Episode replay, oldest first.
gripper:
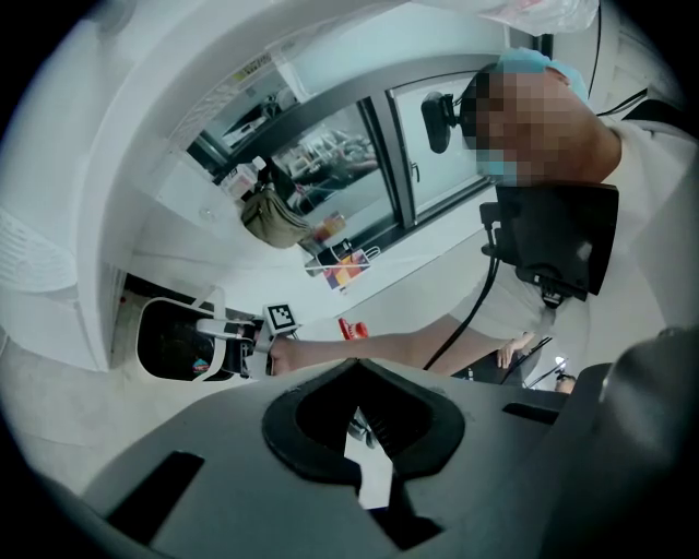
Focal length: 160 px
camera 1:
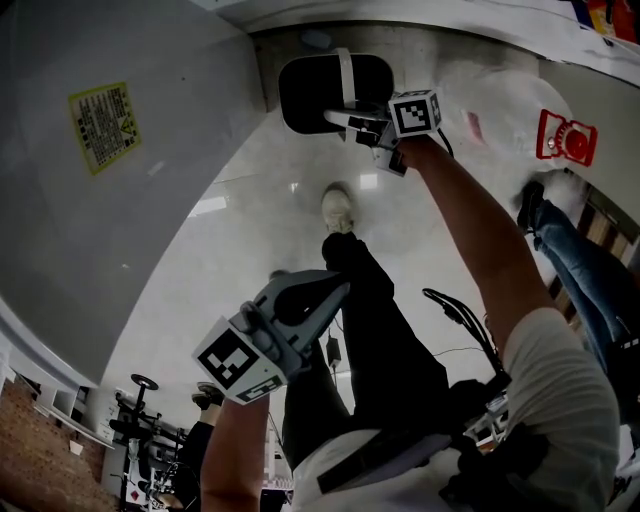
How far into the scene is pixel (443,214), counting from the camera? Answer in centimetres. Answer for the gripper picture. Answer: Approximately 108.6 centimeters
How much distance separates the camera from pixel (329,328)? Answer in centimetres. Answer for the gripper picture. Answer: Approximately 59.9 centimeters
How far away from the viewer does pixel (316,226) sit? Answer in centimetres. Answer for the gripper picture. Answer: Approximately 116.7 centimeters
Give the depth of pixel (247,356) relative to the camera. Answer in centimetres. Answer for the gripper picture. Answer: Approximately 26.2 centimeters
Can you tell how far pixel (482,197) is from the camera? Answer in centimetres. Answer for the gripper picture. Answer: Approximately 101.7 centimeters
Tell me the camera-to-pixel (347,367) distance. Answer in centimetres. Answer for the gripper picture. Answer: Approximately 9.2 centimeters
